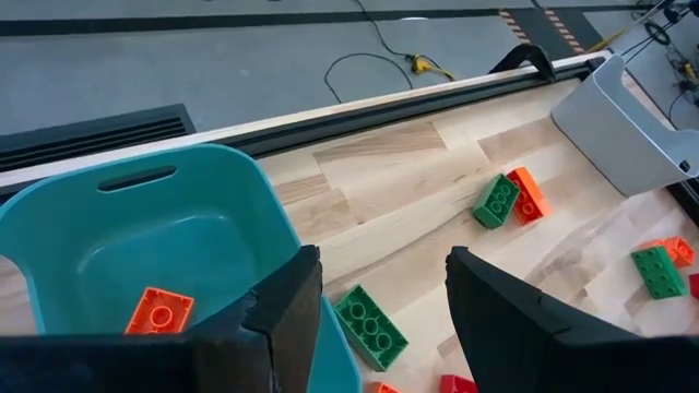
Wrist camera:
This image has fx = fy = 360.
(1) Relative to where the hand is now, is the orange block near (164, 309) left or right?
A. left
B. right
Solution: A. left
(2) Would you say the teal bin near (166, 219) is left or right of the gripper?
A. left
B. right
Solution: A. left
(3) What vertical offset, in the gripper frame, lies between the orange block near (164, 309) and the gripper's approach axis?
A. down: 93 millimetres
B. up: 93 millimetres
Solution: A. down: 93 millimetres
